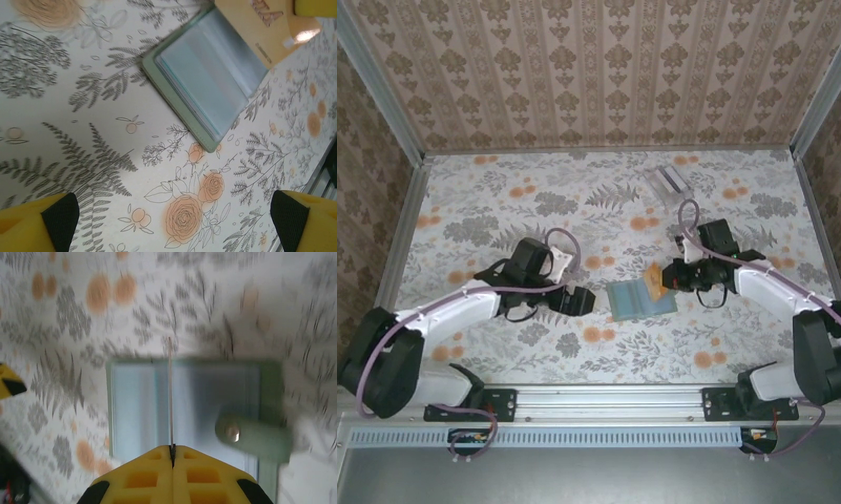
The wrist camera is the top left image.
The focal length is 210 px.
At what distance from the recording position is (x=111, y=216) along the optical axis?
0.146 m

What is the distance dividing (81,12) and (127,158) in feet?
0.366

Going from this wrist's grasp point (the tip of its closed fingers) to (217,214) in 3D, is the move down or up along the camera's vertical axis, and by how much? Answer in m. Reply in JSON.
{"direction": "down", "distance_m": 0.051}

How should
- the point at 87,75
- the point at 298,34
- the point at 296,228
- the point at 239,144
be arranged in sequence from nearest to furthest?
the point at 296,228 < the point at 87,75 < the point at 298,34 < the point at 239,144

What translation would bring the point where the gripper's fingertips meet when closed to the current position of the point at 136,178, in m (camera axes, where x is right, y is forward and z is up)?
(-0.028, 0.064, -0.006)

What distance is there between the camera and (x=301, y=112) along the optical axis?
29.6 centimetres

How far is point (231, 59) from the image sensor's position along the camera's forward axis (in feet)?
0.701

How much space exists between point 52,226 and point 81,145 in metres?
0.071

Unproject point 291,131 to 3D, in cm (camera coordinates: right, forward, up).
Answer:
(16.4, 27.7, -0.7)

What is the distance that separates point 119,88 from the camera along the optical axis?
157 mm

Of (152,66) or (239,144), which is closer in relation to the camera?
(152,66)

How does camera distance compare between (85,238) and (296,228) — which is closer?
(296,228)

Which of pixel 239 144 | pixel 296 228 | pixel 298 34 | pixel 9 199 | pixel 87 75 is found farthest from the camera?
pixel 239 144

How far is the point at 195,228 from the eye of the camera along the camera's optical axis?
0.183 metres

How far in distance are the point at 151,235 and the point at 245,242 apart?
0.376ft

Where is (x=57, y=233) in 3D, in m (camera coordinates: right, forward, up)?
(-0.044, 0.079, -0.042)

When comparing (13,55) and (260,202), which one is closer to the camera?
(13,55)

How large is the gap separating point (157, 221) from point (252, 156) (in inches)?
5.09

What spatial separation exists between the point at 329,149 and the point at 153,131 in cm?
32.2

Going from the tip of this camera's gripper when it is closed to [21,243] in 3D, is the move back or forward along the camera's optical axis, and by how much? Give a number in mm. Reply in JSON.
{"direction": "back", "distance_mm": 33}

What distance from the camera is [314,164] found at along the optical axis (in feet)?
0.995

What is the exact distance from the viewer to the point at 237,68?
0.715ft

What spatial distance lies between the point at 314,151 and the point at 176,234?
10.13 inches

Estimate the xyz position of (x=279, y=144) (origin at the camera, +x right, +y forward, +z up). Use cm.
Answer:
(14.0, 26.1, -2.3)

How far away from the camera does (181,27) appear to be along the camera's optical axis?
0.194 m

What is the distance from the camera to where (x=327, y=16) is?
0.161 meters

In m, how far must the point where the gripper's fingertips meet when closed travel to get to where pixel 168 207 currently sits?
0.084
